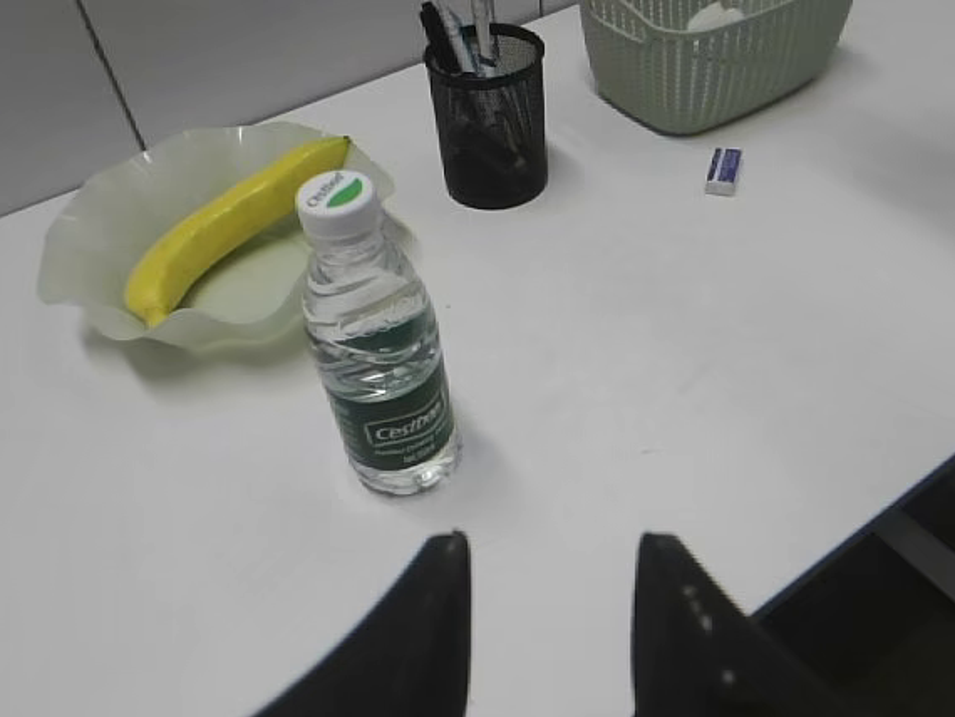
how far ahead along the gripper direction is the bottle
roughly 8.8 in
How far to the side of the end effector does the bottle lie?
left 2.8 in
